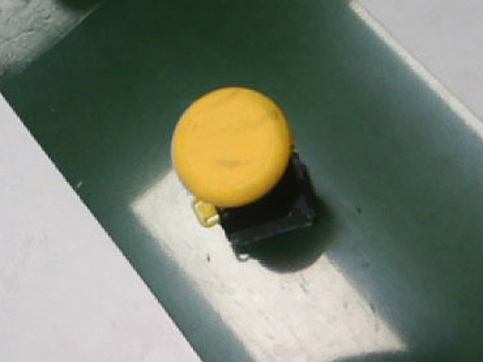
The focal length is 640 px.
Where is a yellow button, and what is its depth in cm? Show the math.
Pixel: (234, 139)
Edge pixels: (182, 180), (283, 112)
Span in pixels = √((283 − 182)² + (180 − 112)²) = 122 px
Physical span ≈ 3.7 cm
Depth = focal length × physical span / span in pixels = 640 × 3.7 / 122 = 19.4 cm
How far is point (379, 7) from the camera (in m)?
0.347
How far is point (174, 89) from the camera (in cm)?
28.6
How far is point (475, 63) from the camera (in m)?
0.330
